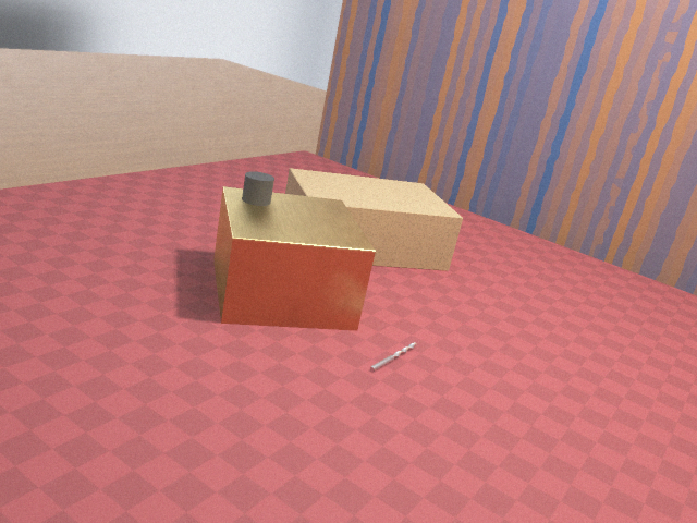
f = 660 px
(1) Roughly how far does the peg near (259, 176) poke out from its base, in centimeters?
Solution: ~2.4cm
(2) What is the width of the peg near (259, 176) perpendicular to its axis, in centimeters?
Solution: ~2.7cm
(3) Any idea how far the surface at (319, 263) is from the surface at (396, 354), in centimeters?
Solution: ~9.9cm
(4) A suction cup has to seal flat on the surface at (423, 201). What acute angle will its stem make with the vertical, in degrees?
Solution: ~0 degrees
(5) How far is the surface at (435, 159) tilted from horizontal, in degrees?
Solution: ~90 degrees
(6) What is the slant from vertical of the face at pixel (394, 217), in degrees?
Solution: ~2 degrees
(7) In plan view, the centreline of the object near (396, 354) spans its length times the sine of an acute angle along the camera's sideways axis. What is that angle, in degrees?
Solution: ~33 degrees
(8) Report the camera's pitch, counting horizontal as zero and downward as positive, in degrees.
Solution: ~22 degrees
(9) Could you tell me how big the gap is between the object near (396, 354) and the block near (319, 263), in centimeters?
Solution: ~4.4cm
